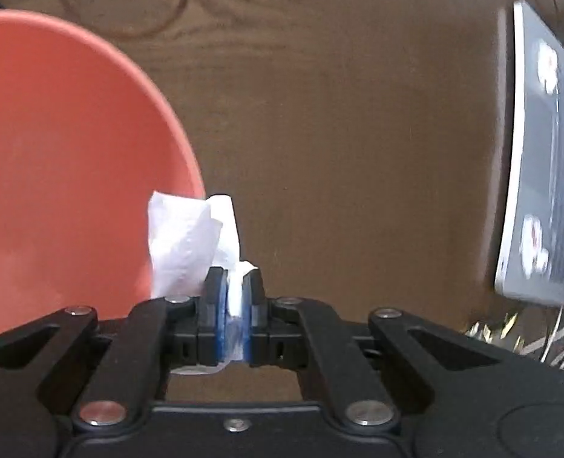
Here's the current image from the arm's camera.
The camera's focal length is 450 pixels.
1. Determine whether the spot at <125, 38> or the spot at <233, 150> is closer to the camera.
the spot at <125, 38>
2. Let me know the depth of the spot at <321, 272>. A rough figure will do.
25 centimeters
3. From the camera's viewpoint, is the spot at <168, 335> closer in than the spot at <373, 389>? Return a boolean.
false
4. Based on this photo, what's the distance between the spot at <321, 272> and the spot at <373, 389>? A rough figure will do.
19 centimeters
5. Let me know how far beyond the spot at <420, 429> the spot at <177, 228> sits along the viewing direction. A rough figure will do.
7 centimeters
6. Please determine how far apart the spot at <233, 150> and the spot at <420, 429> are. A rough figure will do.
18 centimeters
